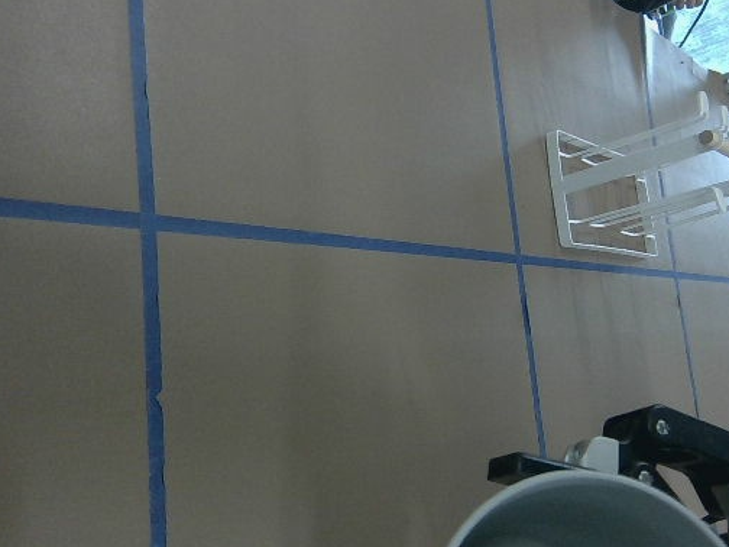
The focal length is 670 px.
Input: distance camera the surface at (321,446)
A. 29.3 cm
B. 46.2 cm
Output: B
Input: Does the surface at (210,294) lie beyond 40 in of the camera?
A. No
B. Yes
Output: A
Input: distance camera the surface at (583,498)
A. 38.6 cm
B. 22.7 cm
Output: B
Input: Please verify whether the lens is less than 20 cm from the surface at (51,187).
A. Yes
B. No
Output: B
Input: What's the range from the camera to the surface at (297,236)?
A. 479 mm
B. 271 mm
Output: A
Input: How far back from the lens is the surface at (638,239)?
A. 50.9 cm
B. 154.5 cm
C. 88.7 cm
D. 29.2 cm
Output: C
